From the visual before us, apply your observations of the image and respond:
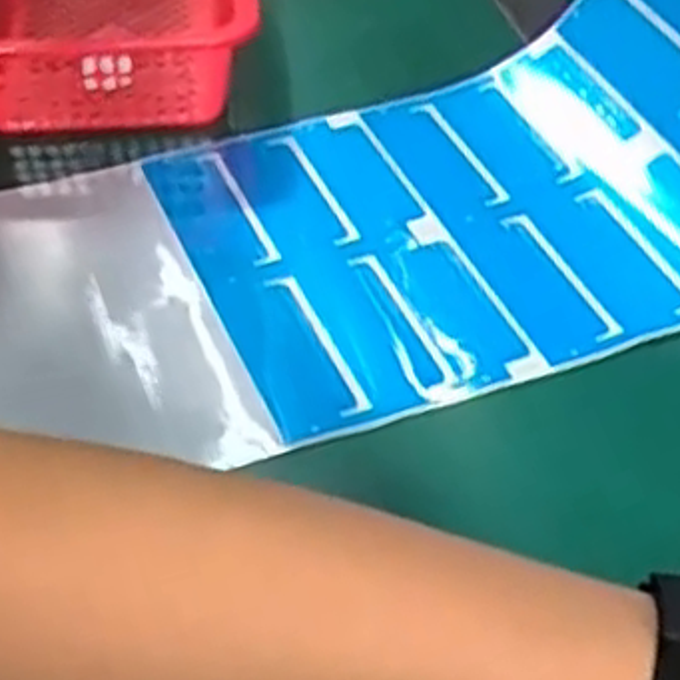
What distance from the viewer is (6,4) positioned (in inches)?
27.52

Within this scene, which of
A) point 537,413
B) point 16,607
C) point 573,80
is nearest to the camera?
point 16,607

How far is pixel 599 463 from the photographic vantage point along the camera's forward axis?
0.545 metres

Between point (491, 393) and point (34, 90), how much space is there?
0.248 meters

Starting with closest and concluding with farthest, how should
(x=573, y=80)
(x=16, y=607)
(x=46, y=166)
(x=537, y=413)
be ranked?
1. (x=16, y=607)
2. (x=537, y=413)
3. (x=46, y=166)
4. (x=573, y=80)

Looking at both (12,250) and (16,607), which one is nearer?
(16,607)

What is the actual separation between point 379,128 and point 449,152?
36 mm

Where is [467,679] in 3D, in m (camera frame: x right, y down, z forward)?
(0.030, 0.079, 0.299)

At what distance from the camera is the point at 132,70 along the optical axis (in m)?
0.577

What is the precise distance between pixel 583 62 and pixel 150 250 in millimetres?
241

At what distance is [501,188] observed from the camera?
602mm

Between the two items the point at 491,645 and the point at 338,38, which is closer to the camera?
the point at 491,645

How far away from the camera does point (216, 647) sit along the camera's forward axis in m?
0.301

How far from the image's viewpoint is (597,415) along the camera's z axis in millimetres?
534

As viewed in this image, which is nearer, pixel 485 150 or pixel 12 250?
pixel 12 250

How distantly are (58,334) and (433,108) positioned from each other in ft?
0.707

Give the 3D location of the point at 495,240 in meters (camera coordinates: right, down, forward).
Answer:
(0.070, -0.045, 0.582)

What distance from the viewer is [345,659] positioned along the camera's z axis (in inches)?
11.85

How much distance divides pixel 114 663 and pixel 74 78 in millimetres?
340

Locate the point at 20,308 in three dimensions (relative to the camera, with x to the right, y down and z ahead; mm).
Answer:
(-143, -14, 572)

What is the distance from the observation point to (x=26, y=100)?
1.927 feet

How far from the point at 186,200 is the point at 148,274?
11.6cm

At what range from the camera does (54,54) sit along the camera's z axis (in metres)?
0.554
